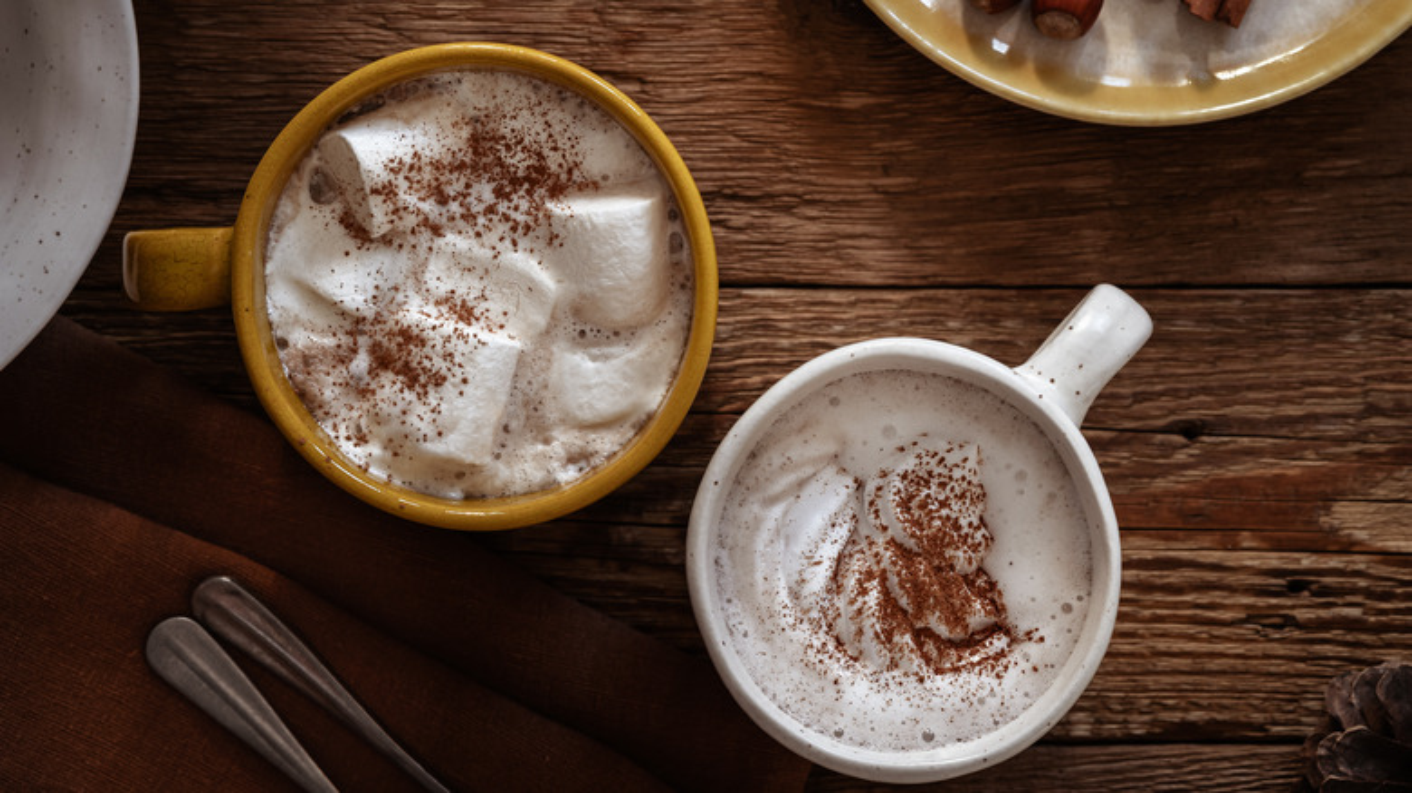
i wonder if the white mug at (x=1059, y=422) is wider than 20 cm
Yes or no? no
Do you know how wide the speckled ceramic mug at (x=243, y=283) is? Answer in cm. roughly 9.4 cm
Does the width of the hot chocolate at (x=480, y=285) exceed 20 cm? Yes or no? no
